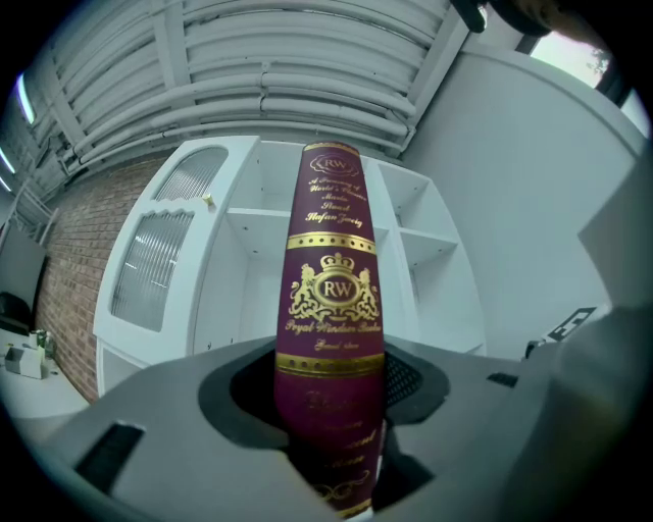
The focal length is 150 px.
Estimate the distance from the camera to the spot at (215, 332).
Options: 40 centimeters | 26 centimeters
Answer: 26 centimeters
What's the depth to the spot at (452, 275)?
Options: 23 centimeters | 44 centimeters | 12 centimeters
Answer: 44 centimeters
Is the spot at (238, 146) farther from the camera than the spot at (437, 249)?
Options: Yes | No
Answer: No
